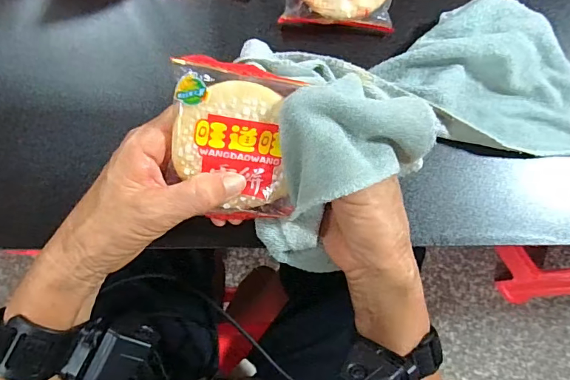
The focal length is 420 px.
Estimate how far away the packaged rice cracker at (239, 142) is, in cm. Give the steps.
Edge pixels: (237, 63), (237, 219)
Actual span ≈ 9.3 cm
Apparent span = 219 − 63 = 156 px
Depth = focal length × actual span / apparent span = 420 × 9.3 / 156 = 25.0 cm
